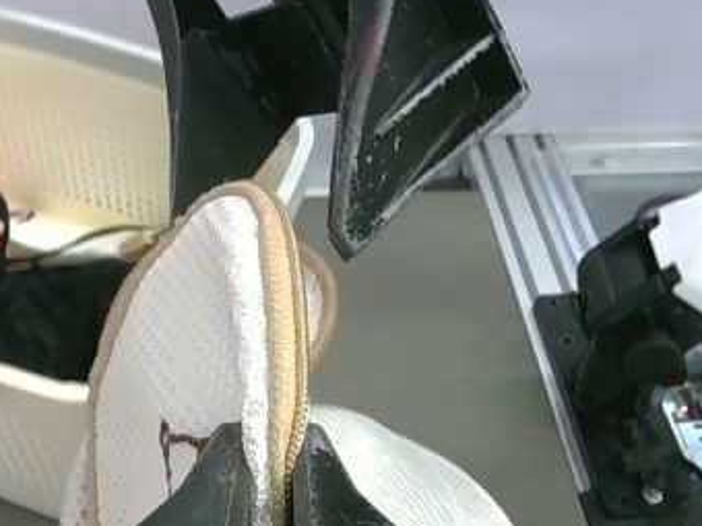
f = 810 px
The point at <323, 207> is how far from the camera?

75.0cm

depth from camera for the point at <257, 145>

33.9cm

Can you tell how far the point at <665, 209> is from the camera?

52.9cm

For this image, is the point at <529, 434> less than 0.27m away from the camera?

No

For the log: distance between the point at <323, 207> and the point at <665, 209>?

31.4cm

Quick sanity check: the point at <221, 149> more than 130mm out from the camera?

Yes

